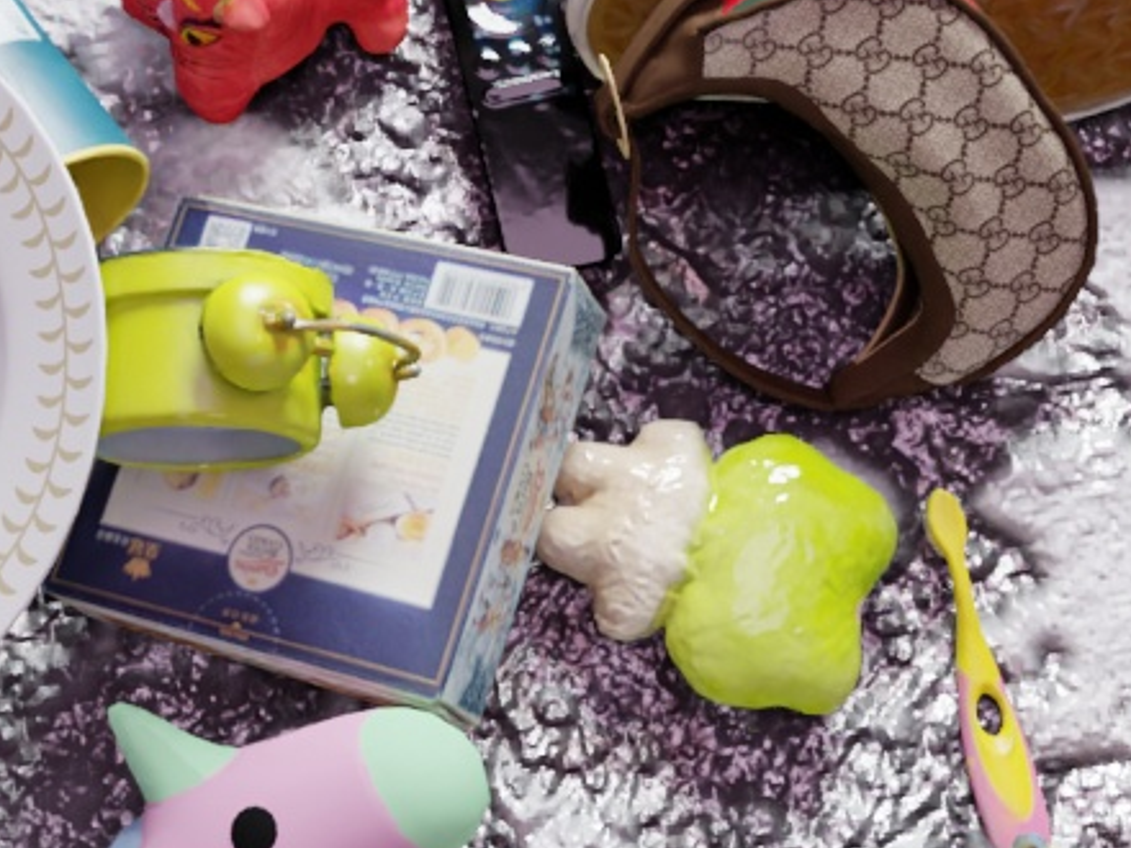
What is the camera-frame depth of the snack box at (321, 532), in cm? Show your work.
Edges: (399, 234), (260, 668)
Physical size across the line of sight ≈ 14.7 cm
Apparent size = sqrt((399 - 260)^2 + (668 - 234)^2) = 456 px
Focal length ≈ 2360 px
Distance from the camera = focal length * physical size / apparent size = 2360 * 14.7 / 456 = 76.1 cm
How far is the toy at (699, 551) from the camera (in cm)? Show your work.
Edges: (540, 549), (896, 549)
Physical size across the line of sight ≈ 11.7 cm
Apparent size = 896 - 540 = 356 px
Distance from the camera = focal length * physical size / apparent size = 2360 * 11.7 / 356 = 77.6 cm
